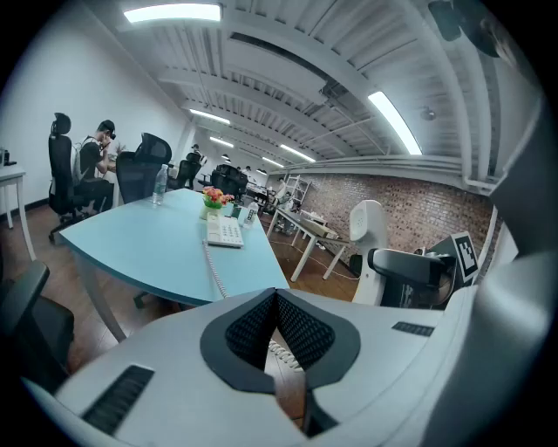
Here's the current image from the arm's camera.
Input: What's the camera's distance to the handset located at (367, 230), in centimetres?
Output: 14.2
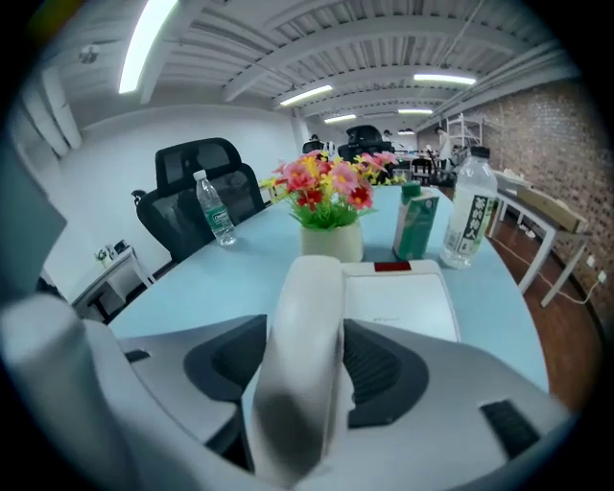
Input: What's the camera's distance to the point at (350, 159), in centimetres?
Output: 107.9
